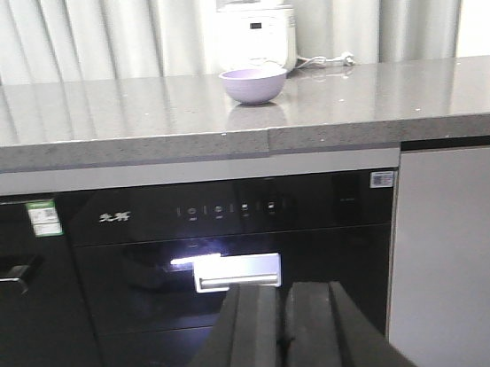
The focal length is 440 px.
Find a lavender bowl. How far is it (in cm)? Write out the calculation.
Location: (254, 86)
Edges: (224, 86), (283, 86)
Apparent size = 283 - 224 = 59 px
Actual size ≈ 11.5 cm
Depth = focal length × actual size / apparent size = 440 × 11.5 / 59 = 85.8 cm
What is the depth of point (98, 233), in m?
0.799
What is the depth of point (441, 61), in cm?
127.2
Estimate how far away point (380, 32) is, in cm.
130.7
